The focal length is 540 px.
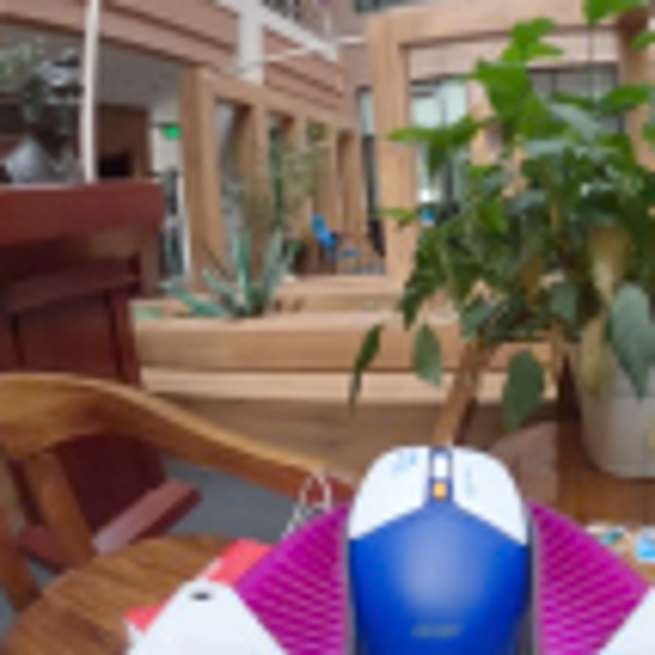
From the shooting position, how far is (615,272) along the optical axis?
2.548ft

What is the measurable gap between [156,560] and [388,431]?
93.2cm

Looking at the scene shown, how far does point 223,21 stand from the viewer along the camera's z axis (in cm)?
594.1

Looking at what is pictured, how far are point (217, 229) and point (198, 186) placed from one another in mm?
518

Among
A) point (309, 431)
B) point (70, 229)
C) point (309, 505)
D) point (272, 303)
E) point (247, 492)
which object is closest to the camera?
point (309, 505)

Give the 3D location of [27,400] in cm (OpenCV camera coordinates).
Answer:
(-53.8, 12.9, 82.7)

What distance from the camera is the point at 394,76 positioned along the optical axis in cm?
443.0

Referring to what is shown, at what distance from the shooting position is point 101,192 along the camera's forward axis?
1.368 metres

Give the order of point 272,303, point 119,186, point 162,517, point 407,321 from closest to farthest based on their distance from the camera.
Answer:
1. point 407,321
2. point 119,186
3. point 162,517
4. point 272,303

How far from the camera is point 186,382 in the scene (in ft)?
7.122

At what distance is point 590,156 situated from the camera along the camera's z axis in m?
0.779

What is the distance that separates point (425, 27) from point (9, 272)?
420.5cm

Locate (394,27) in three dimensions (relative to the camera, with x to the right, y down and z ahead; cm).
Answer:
(50.1, -270.6, 428.7)

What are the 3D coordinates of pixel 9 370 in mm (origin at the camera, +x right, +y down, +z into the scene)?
(-907, 123, 1296)

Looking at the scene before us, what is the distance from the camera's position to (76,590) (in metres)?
0.773

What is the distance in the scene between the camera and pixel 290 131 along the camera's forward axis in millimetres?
7144

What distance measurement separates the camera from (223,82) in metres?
5.658

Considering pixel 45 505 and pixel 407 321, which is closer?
pixel 45 505

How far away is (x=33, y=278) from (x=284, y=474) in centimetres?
93.8

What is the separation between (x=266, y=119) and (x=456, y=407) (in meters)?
6.101

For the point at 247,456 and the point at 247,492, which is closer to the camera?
the point at 247,456

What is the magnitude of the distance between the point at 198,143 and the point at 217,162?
316mm

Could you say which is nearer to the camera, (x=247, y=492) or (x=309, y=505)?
(x=309, y=505)
